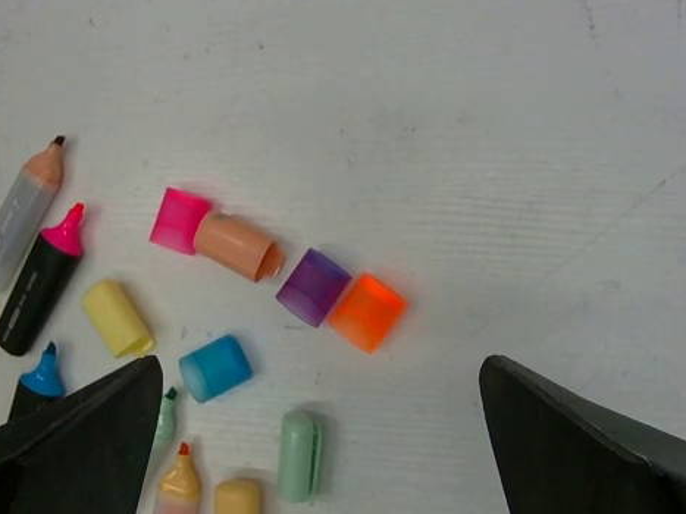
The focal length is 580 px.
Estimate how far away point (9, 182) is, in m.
0.343
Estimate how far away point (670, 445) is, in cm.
8.6
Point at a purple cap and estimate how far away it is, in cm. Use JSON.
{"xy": [310, 290], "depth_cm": 27.8}
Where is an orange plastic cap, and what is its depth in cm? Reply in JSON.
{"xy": [369, 310], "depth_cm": 27.2}
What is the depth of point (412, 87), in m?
0.278
